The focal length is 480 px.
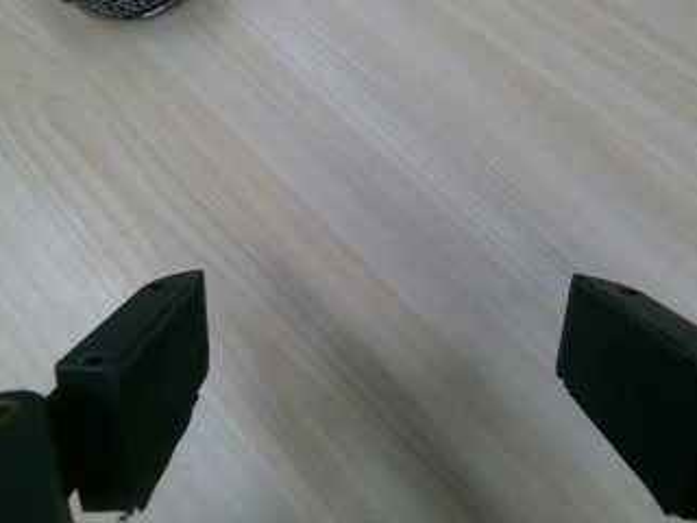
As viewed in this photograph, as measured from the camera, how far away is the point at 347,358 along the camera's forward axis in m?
0.133

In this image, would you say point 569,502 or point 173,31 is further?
point 173,31

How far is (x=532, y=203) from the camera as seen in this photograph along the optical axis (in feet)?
0.462

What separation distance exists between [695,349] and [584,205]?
81mm

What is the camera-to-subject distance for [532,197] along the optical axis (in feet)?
0.464

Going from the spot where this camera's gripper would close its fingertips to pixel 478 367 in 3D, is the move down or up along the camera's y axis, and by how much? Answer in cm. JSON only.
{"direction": "down", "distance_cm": 2.3}

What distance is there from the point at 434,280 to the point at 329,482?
0.205ft

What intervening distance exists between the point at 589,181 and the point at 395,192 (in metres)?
0.057

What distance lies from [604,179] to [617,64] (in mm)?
40

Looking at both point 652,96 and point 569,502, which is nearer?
point 569,502

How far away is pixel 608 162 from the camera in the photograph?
0.143 metres

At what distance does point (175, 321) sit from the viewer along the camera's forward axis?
0.079 meters

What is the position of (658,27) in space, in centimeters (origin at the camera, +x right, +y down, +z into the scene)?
(9.9, -7.5, 15.2)

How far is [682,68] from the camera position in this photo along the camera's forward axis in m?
0.149

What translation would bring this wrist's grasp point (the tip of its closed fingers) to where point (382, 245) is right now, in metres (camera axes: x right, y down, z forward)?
(0.004, -0.011, 0.027)

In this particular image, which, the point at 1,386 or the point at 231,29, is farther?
the point at 231,29

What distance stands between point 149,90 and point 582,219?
141 millimetres

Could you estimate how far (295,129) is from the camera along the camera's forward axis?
0.488ft

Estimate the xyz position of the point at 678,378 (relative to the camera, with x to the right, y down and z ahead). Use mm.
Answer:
(46, 16, 67)

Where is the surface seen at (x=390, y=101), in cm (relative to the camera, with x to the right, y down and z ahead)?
(1.3, -5.1, 15.0)

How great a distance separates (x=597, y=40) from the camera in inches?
5.98

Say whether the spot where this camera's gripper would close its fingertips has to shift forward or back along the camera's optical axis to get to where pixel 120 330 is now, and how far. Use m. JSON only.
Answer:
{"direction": "back", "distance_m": 0.042}

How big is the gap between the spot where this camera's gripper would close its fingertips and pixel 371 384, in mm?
33

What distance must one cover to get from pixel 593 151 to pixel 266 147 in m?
0.099

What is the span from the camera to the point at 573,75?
0.490 feet
